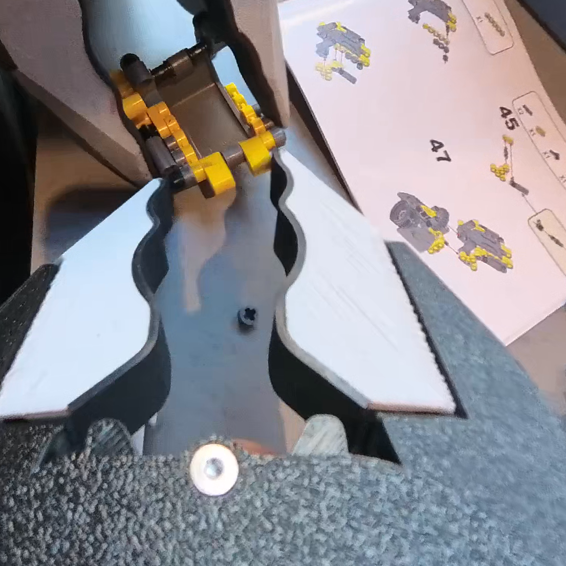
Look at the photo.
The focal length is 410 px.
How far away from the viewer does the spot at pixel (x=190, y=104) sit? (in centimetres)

It's about 14.8 centimetres away.

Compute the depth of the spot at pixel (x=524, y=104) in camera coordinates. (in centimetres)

Roughly 21.2 centimetres.

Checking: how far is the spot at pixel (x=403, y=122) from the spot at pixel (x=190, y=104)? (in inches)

Best guess: 3.8 inches.

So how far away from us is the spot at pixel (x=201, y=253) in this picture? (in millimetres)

Looks like 156 millimetres.

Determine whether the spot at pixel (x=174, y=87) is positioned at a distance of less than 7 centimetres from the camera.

no

